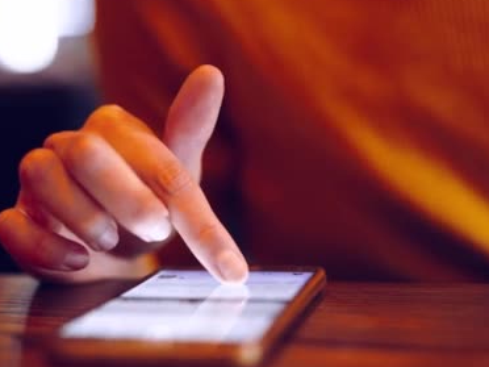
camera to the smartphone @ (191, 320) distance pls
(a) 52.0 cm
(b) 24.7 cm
(a) 52.0 cm
